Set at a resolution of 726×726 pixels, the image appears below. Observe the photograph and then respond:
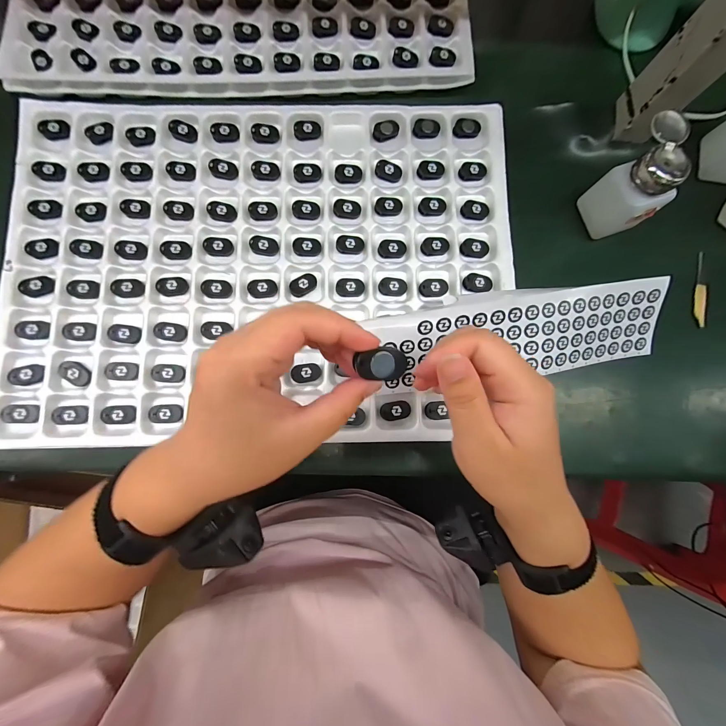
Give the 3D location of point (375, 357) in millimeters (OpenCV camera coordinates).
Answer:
(6, -3, 163)

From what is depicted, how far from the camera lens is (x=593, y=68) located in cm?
37.9

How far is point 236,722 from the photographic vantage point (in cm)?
15.7

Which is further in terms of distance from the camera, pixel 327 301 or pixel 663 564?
pixel 663 564

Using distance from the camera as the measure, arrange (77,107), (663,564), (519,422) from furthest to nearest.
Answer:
1. (663,564)
2. (77,107)
3. (519,422)

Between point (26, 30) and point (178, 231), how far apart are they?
0.276 m

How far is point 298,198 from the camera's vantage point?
0.327m

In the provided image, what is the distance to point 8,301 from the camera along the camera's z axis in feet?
0.983

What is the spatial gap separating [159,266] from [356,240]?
0.658 feet

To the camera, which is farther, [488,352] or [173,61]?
[173,61]

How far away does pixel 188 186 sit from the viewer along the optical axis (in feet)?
1.061

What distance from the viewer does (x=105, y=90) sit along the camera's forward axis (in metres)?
0.340

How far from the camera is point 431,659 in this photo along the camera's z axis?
0.685ft

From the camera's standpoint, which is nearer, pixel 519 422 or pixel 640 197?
pixel 519 422

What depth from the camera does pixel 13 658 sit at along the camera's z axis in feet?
0.546

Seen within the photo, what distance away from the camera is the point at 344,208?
0.322 metres

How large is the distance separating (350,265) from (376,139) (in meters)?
0.146

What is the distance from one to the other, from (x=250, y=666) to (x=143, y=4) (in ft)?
2.032

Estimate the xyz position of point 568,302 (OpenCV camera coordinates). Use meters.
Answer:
(0.189, -0.056, 0.285)

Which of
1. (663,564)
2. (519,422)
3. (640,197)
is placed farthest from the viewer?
(663,564)

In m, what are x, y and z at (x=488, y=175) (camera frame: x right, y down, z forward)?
(0.134, -0.200, 0.329)

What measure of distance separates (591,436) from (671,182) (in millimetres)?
238

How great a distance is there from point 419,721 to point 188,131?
52.6 cm
